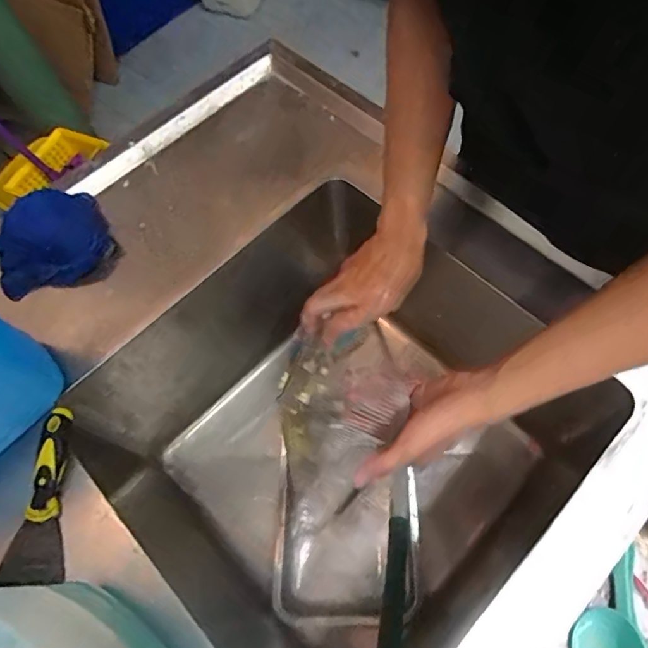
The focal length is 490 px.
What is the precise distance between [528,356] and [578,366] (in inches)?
1.66

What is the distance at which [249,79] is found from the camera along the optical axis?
0.739m

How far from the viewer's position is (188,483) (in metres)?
0.790

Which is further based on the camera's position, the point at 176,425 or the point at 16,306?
the point at 176,425

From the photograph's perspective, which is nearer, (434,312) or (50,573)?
(50,573)

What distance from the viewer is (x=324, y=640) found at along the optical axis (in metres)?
0.666

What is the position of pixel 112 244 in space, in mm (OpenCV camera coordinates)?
(-268, -102, 633)

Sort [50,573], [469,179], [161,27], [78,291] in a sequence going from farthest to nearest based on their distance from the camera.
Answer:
[161,27] → [469,179] → [78,291] → [50,573]

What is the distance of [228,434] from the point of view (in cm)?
81.9

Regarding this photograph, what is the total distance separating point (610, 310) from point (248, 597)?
0.602 m

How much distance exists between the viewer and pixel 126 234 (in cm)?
64.4

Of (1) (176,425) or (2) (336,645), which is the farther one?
(1) (176,425)

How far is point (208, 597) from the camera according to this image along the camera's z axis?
2.260 ft

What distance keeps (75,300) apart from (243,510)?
0.393 m

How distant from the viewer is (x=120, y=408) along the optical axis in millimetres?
658

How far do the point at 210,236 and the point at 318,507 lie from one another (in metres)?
0.435

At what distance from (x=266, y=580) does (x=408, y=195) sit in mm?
564

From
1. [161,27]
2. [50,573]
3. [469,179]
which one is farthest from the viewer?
[161,27]

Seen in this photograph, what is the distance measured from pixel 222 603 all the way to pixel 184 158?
0.622 m

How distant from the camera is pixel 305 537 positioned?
2.418ft

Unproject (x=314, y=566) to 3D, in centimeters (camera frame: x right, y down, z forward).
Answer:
(-1.2, 34.7, 71.4)

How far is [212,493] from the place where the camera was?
0.781 meters

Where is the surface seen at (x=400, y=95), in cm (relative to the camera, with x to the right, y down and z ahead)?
(7.6, -22.6, 47.5)
